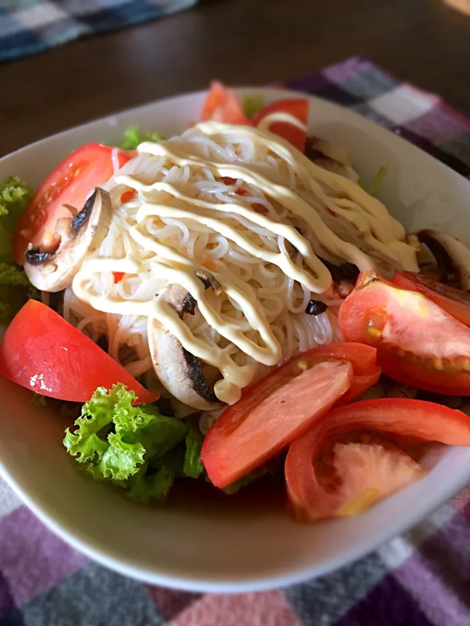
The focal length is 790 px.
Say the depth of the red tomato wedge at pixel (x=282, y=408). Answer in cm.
25.4 cm

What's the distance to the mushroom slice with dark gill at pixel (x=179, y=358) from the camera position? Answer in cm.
26.1 cm

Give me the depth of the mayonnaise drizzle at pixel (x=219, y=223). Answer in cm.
27.2 cm

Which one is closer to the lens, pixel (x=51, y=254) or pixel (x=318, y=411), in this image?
pixel (x=318, y=411)

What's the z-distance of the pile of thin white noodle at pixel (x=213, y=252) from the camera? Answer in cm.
27.7 cm

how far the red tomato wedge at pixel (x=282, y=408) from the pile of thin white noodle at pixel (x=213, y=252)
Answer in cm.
6.1 cm

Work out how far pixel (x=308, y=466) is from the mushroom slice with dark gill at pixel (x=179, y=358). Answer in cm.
5.4 cm

